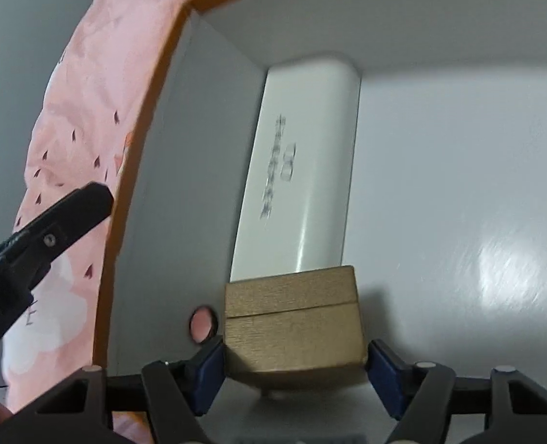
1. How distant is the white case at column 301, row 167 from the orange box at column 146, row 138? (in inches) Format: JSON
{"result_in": 3.7}
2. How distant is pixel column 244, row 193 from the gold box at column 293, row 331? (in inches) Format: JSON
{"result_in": 5.1}
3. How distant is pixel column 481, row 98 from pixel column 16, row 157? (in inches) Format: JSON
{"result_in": 54.4}
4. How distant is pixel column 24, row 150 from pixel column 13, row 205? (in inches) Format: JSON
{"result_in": 7.9}
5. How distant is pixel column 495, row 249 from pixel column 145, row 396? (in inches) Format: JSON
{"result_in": 7.1}
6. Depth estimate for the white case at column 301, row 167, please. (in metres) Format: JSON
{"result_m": 0.223}
